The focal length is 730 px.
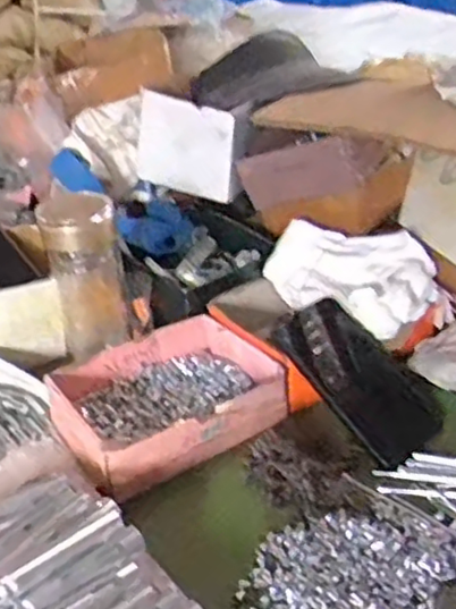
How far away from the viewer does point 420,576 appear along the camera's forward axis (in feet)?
1.649

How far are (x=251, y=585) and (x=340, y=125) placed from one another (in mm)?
417

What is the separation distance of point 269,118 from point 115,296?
0.237 metres

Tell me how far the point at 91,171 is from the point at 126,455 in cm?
37.5

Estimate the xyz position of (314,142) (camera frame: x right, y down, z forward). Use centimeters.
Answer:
(8.4, -15.7, 70.9)

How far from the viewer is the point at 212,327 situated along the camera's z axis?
2.363 ft

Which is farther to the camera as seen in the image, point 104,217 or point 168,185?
point 168,185

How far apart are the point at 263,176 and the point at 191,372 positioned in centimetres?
21.6

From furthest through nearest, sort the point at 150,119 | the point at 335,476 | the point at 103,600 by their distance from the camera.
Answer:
the point at 150,119 → the point at 335,476 → the point at 103,600

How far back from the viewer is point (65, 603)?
46.3 cm

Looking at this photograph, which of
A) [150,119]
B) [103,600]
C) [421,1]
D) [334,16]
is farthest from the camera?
[421,1]

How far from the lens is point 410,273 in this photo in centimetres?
69.6

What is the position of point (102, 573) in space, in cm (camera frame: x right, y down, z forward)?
(-8.1, 17.5, 47.8)

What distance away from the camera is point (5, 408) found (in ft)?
2.235

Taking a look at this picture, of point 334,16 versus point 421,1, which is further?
point 421,1

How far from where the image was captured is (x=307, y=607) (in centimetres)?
48.8

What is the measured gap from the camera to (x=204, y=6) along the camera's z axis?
1085mm

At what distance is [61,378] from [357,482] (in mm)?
269

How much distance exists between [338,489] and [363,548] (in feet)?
0.195

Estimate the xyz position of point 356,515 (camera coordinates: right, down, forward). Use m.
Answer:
(0.099, 0.162, 0.555)

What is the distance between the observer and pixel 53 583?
0.467 m

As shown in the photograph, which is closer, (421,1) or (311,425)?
(311,425)

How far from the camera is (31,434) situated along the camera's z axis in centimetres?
66.5
